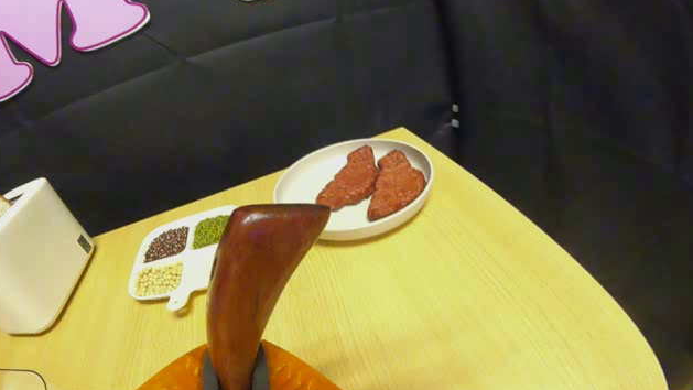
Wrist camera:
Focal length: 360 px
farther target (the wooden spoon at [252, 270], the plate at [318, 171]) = The plate.
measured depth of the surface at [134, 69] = 19 in.
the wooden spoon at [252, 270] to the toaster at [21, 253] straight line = 16 in.
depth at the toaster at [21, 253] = 11 in.
